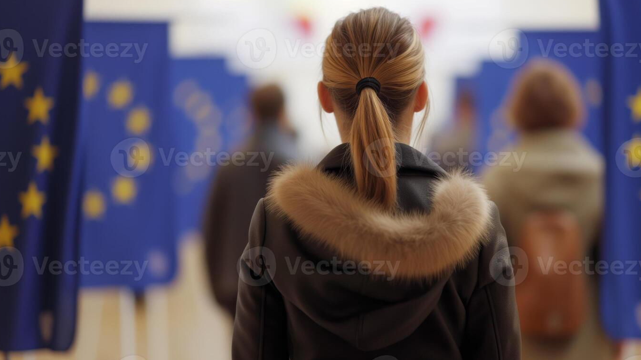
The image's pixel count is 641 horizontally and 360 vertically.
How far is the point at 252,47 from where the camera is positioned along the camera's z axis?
5.14 metres

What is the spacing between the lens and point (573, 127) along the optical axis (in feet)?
6.50

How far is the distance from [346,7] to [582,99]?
3.01 meters

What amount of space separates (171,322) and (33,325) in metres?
2.70

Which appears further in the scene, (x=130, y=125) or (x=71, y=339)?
(x=130, y=125)

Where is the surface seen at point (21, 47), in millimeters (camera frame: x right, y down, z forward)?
(-887, -394, 1839)

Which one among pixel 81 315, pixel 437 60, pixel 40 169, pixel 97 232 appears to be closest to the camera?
pixel 40 169

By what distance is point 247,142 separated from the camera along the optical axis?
255cm

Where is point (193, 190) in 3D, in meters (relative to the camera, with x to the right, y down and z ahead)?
(-0.75, 0.06, 3.62)

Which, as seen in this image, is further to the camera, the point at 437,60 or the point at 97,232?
the point at 437,60

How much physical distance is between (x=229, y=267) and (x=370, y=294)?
1.63 meters

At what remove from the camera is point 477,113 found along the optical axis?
10.2 feet

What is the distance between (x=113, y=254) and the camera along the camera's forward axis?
250cm

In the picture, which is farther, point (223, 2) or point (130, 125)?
point (223, 2)

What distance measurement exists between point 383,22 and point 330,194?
313 mm

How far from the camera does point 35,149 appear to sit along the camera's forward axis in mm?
1841

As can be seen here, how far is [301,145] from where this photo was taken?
10.6 feet

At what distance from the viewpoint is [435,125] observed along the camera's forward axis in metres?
5.75

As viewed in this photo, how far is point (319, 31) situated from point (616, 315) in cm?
405

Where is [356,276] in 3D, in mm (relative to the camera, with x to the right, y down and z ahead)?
(60, 160, 1003)

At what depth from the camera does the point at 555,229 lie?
1.88 meters

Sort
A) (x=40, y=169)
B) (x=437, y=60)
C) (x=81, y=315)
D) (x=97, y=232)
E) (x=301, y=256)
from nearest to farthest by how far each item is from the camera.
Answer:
1. (x=301, y=256)
2. (x=40, y=169)
3. (x=97, y=232)
4. (x=81, y=315)
5. (x=437, y=60)

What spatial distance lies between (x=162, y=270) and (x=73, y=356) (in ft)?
4.31
